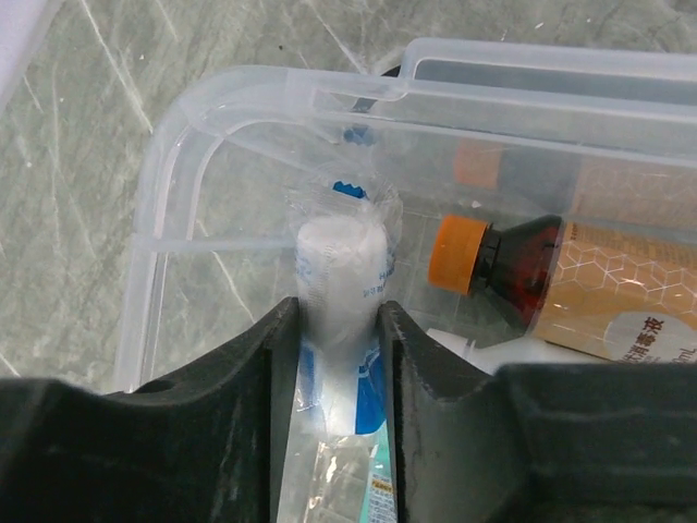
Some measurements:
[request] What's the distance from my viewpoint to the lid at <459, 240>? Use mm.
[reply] 159
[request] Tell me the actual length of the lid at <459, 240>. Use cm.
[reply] 2.8
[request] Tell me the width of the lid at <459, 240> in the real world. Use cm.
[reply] 1.6
